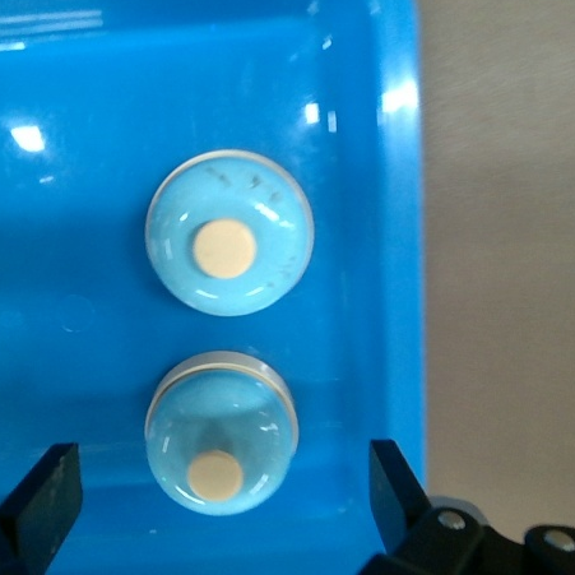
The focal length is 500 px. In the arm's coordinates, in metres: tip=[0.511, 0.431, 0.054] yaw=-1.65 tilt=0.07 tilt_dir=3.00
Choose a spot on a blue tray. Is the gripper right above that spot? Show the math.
Blue tray: pixel (26, 97)
Spot straight below the gripper: (227, 423)
Gap right in the picture: about -0.077 m
Gap up in the picture: about 0.120 m
Picture right, in the arm's axes = (cos(yaw), sin(yaw)) = (cos(-1.65), sin(-1.65)) = (-0.079, -0.997)
Picture up, in the arm's axes = (-sin(yaw), cos(yaw)) = (0.997, -0.079)
Move = gap right * picture right + gap up * picture up = -0.077 * (-0.079, -0.997) + 0.120 * (0.997, -0.079) = (0.126, 0.067) m
Goal = tip + move = (0.511, 0.431) + (0.126, 0.067) = (0.637, 0.498) m
Length of the move = sqrt(0.126^2 + 0.067^2) = 0.143 m
Lined up (within 0.02 m)? 0.143 >= 0.02, so no
